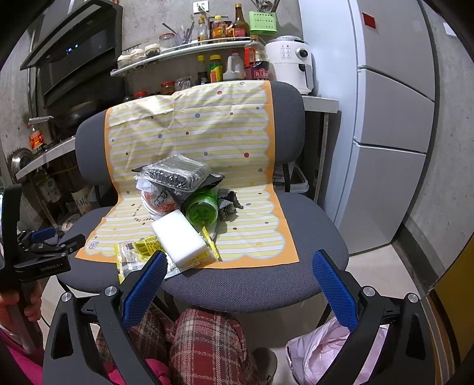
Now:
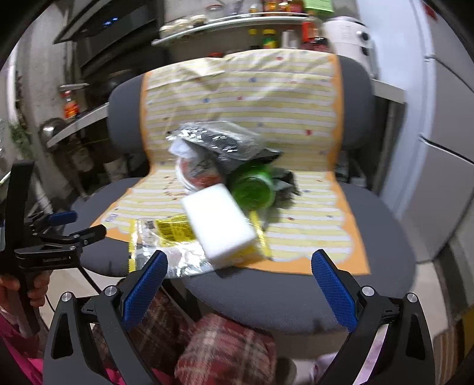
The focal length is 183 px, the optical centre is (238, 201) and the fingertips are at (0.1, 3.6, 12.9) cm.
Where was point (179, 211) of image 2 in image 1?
[149, 233]
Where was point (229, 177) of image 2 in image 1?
[183, 205]
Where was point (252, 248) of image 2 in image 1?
[205, 253]
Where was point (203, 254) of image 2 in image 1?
[171, 262]
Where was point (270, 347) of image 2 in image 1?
[237, 328]
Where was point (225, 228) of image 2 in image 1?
[184, 241]
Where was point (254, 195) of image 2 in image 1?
[202, 215]
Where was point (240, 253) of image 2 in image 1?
[197, 258]
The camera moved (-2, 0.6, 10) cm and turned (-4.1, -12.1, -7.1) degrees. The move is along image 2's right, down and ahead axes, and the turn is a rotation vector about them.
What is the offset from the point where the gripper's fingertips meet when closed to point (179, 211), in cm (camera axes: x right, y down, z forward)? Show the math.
Same point in image 1: (149, 233)
Lens distortion: too large to triangulate
Depth ≈ 34.5 cm
Right of the camera ≈ -11.7 cm
Down from the camera ≈ 2.0 cm
Offset = (right, down, depth) − fingertips = (-11.7, 2.0, 34.5) − (0.1, 3.6, 12.9) = (-11.8, -1.6, 21.6) cm
Between the fingers? no
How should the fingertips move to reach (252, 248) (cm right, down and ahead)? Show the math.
Same point in image 1: (205, 253)
Lens distortion: too large to triangulate
Depth ≈ 25.4 cm
Right of the camera = (x − centre x) × depth / focal length = (252 − 238) × 25.4 / 183 = 1.9 cm
Down from the camera = (y − centre y) × depth / focal length = (248 − 201) × 25.4 / 183 = 6.5 cm
Offset = (right, down, depth) − fingertips = (1.9, 6.5, 25.4) − (0.1, 3.6, 12.9) = (1.8, 2.9, 12.5) cm
Between the fingers? no
